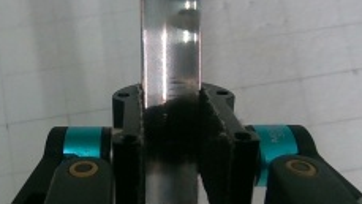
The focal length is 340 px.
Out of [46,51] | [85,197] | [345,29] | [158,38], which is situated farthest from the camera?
[345,29]

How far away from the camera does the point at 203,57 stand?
14.2 centimetres

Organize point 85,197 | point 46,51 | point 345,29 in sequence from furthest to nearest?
point 345,29
point 46,51
point 85,197

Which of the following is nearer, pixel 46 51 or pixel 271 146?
pixel 271 146

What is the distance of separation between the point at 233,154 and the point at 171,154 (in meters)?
0.021

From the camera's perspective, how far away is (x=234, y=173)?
0.073 m

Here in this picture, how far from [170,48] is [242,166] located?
32mm

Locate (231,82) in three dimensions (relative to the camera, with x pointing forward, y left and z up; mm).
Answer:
(142, -20, 8)

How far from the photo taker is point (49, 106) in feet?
0.425

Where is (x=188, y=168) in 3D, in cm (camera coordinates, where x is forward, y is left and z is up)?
(8.9, -0.2, -1.7)

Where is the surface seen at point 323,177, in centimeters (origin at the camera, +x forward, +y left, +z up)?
(6.9, -2.6, -1.4)

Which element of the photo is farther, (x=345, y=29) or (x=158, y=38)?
(x=345, y=29)

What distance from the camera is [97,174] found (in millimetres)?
63

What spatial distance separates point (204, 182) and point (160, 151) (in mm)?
14

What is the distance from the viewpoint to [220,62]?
0.468 feet

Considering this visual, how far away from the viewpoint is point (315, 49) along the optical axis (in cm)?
15.0

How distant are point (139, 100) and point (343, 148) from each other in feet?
0.317

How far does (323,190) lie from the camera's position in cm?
6.5

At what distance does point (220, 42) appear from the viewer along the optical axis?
144 millimetres

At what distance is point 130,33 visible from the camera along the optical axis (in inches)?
5.45

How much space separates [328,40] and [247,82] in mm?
39

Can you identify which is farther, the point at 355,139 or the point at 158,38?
the point at 355,139
